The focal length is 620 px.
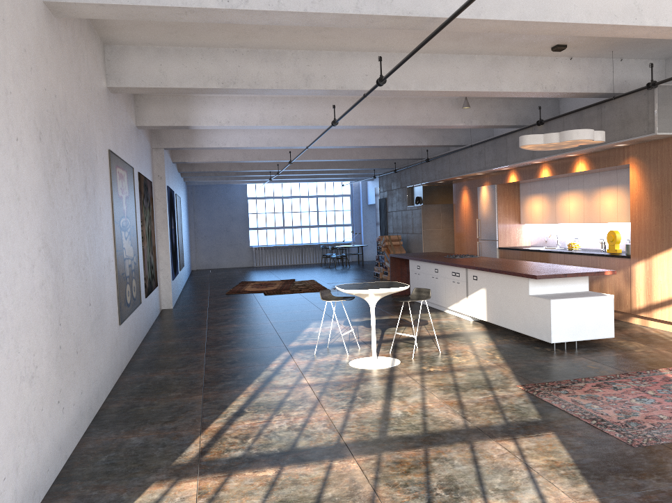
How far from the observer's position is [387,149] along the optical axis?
56.5ft

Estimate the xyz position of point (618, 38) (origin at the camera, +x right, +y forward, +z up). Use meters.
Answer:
(3.67, 7.89, 2.77)

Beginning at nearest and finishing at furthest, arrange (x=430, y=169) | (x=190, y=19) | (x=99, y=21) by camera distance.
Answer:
(x=190, y=19) → (x=99, y=21) → (x=430, y=169)

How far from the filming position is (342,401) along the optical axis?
19.4 ft

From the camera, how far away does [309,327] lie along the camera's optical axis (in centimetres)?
1026

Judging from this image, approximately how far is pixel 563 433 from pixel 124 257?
5890 mm

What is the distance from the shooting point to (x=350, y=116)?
1113 cm

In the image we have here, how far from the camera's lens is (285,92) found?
8.22 metres

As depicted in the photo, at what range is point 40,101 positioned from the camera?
14.9 feet

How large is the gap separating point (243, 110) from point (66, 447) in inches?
284

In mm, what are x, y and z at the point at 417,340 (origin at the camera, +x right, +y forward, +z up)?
(1161, 8763, -1269)

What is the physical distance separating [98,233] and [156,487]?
10.6 feet

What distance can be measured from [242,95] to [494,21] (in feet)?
19.7

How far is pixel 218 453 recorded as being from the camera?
15.4 feet

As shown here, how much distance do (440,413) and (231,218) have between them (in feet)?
72.3

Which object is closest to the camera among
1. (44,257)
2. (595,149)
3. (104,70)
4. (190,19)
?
(44,257)

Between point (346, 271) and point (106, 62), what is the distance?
14749 mm

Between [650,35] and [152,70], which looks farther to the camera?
[152,70]

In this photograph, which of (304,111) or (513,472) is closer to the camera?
(513,472)

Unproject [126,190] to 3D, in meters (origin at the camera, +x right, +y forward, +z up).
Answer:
(-2.95, 8.83, 0.87)

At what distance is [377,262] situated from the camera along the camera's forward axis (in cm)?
1936

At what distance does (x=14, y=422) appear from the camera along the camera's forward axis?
11.7ft
